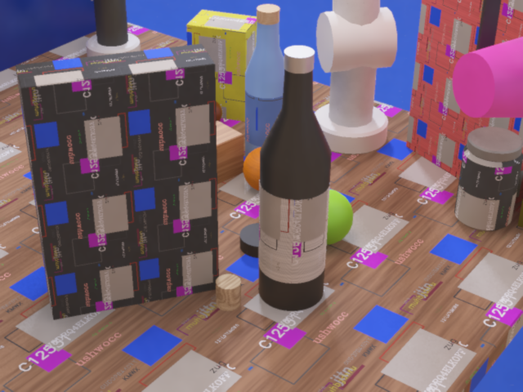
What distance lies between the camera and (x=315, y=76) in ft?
12.38

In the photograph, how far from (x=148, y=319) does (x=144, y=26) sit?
3315 mm

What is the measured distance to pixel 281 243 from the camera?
39.55 inches

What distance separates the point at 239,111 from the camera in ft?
4.69

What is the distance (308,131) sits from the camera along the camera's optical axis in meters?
0.95

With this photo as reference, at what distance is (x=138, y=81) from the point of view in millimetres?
914

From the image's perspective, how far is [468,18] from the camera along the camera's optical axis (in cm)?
119.1

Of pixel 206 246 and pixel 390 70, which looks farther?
pixel 390 70

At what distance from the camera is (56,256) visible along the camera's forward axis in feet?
3.25

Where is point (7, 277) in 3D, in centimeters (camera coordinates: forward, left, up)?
(109.9, 30.1, -9.6)

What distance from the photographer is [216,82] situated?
1.42 meters

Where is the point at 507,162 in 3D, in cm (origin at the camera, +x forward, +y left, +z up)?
(113.6, -30.1, 4.2)

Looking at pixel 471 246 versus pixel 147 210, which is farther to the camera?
pixel 471 246

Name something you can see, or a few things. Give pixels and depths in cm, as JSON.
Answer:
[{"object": "jar", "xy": [489, 178], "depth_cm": 114.3}, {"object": "bottle", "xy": [264, 79], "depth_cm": 123.7}]

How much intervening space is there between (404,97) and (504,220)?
97.80 inches

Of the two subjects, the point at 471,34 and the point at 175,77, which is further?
the point at 471,34

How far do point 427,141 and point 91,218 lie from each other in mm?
555

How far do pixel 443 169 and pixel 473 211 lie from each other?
0.510ft
